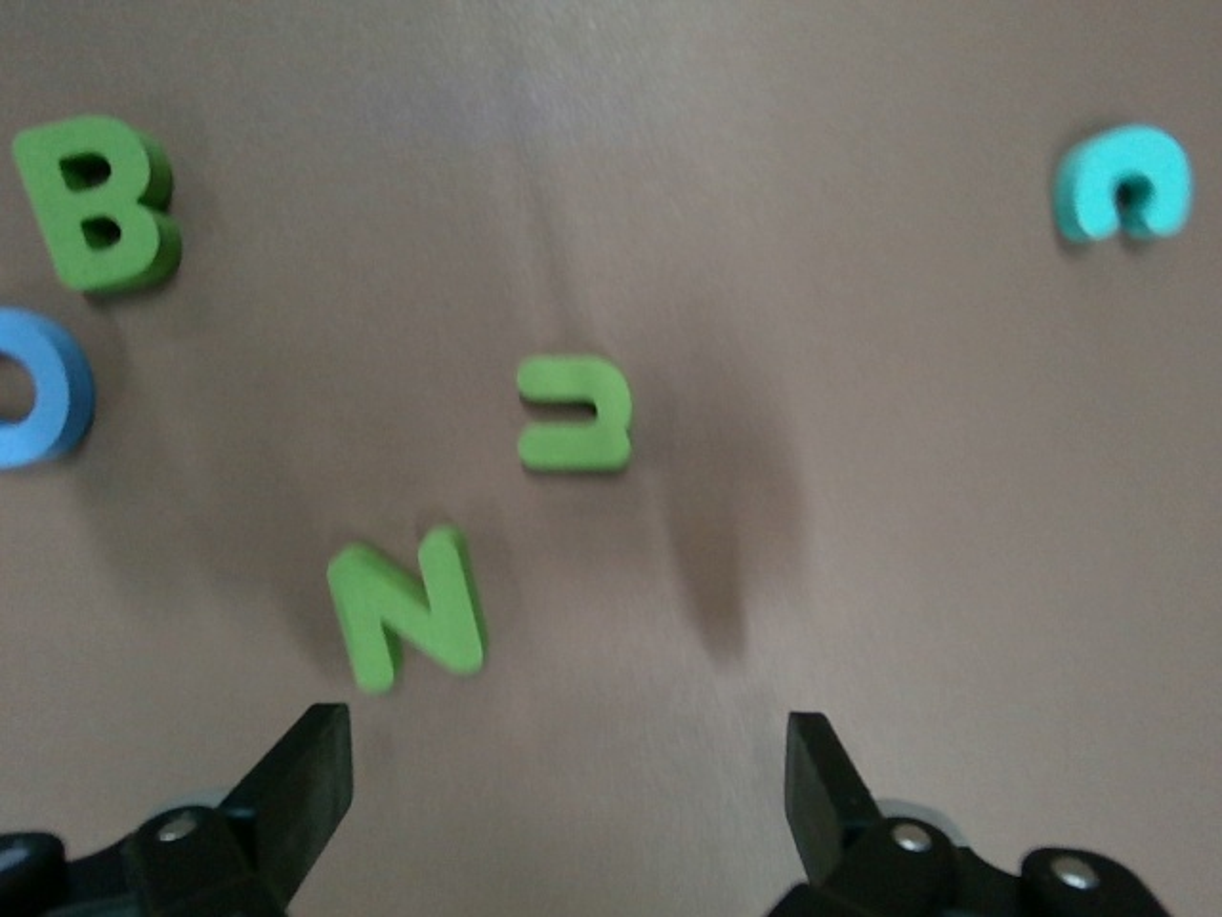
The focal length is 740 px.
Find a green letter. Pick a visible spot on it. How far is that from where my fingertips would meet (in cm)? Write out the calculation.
Where the fingertips would meet: at (570, 746), depth ≈ 16.4 cm
Green letter: at (100, 182), depth ≈ 15.2 cm
Ahead = object depth - fingertip depth = 15.2 - 16.4 = -1.2 cm
Right of the fingertips ≈ -9.7 cm
Down from the fingertips ≈ -12.1 cm
Distance = √(ahead² + right² + down²) = √((-1.2)² + (-9.7)² + (-12.1)²) = 15.6 cm
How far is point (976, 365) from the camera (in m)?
0.166
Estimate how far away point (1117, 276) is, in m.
0.164
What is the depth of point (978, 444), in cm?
16.9
